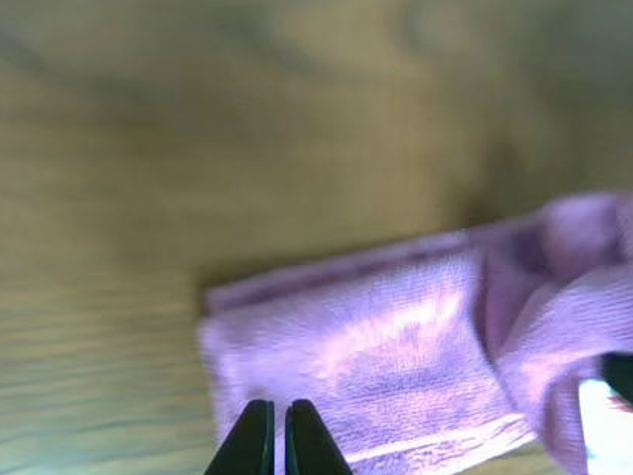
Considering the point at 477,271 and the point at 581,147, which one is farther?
the point at 581,147

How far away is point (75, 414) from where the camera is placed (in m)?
0.204

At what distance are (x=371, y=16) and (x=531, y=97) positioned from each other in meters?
0.112

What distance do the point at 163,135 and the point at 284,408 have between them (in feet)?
0.469

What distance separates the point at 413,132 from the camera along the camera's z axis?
28.3 cm

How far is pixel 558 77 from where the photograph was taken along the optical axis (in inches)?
12.83

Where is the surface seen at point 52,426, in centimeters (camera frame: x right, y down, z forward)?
(-11.2, 8.1, 20.1)

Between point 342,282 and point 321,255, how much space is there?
0.018 m

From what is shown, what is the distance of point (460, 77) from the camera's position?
299mm

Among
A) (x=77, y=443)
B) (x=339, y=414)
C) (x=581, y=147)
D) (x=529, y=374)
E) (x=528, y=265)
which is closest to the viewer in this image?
(x=77, y=443)

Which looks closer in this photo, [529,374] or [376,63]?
[529,374]

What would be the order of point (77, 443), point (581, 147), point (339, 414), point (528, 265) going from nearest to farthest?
point (77, 443) < point (339, 414) < point (528, 265) < point (581, 147)

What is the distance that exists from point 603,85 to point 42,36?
333mm

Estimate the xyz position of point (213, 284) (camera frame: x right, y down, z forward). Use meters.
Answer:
(-0.049, 0.022, 0.233)

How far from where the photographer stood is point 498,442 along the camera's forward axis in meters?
0.273

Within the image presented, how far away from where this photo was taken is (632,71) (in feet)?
1.145

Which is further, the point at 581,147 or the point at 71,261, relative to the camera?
the point at 581,147

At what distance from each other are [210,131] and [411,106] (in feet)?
0.377

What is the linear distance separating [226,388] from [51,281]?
0.302 ft

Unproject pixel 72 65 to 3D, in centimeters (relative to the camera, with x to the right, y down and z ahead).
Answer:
(-11.4, -8.0, 22.4)

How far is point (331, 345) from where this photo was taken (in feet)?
0.817

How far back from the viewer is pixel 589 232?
0.243 meters

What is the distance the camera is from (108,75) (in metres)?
0.229
